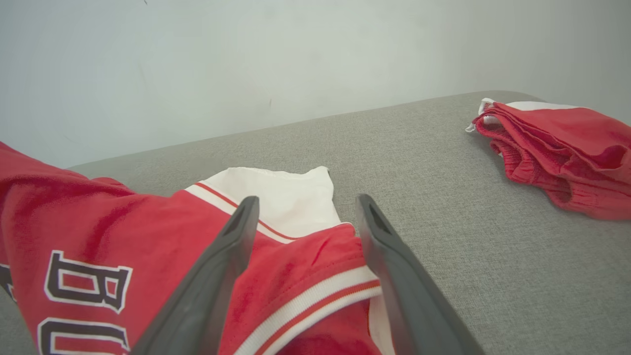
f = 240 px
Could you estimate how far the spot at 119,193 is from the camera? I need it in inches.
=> 7.5
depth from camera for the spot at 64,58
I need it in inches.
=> 20.3
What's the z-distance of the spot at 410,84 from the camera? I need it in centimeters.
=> 55.1
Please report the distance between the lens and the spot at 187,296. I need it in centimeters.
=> 6.2
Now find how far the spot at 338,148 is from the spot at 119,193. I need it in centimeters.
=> 23.4
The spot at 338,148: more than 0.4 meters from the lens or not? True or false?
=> False
